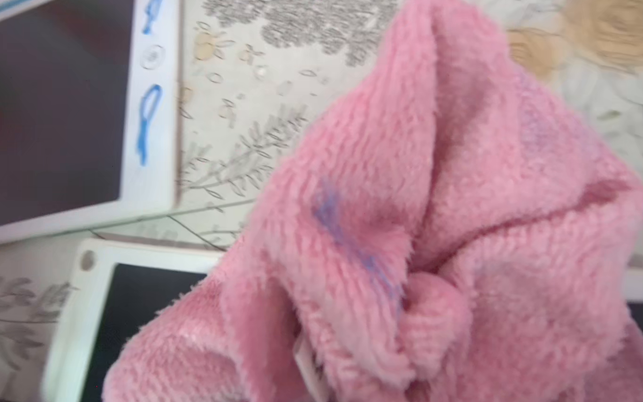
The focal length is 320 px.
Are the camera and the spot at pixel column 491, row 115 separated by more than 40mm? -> yep
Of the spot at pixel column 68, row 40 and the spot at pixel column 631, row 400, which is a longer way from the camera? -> the spot at pixel column 68, row 40
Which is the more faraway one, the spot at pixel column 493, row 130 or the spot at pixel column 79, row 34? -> the spot at pixel column 79, row 34
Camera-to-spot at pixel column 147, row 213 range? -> 139mm
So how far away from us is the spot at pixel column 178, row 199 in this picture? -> 138mm
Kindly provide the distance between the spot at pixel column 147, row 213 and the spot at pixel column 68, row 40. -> 103mm
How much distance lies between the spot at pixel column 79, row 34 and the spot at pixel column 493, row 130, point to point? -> 201mm
